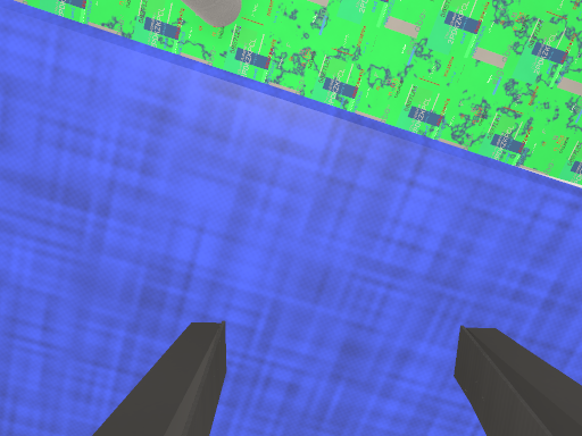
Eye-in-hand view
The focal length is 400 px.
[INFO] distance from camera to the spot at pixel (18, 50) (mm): 81
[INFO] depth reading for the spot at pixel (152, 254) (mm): 93
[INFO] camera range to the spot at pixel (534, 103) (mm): 819
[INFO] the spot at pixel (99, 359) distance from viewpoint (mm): 101
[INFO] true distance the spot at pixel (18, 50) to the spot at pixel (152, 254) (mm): 50
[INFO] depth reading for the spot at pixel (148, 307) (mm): 97
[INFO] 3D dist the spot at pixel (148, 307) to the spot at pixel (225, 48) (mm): 793
